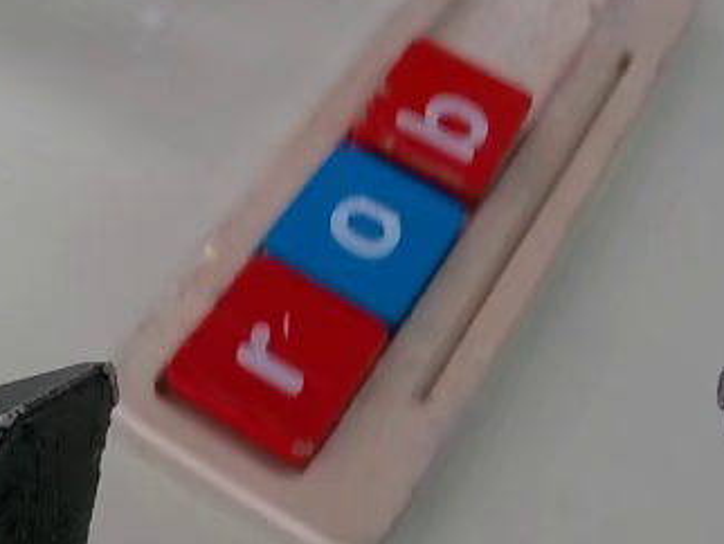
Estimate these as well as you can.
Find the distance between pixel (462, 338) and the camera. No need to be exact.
171 mm

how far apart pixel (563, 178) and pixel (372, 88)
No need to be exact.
46 mm

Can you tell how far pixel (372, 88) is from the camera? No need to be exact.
198 mm

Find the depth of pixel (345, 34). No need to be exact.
205 mm

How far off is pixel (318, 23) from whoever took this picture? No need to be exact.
205 mm

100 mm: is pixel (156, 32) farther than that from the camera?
yes

